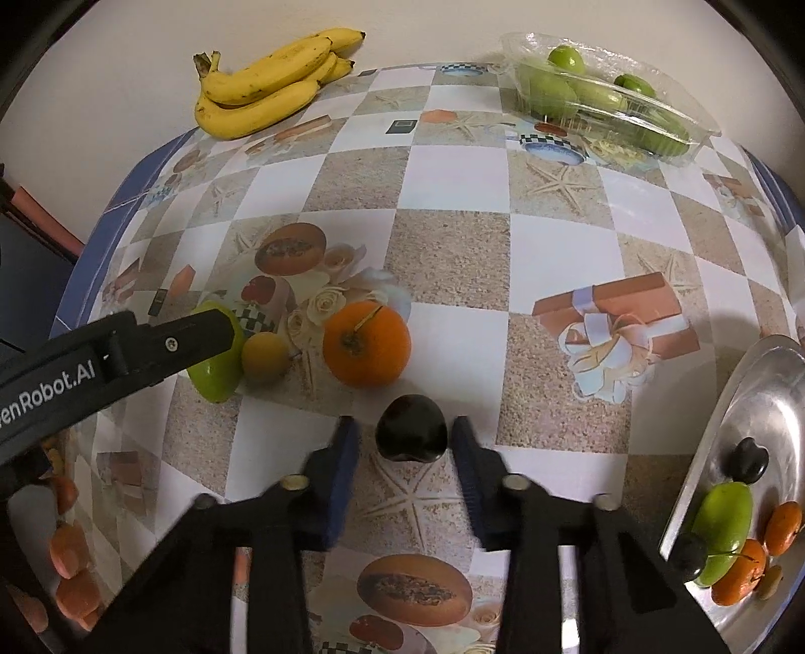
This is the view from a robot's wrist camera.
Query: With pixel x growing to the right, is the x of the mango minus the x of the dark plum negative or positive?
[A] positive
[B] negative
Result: B
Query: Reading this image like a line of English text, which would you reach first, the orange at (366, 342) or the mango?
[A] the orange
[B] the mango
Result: B
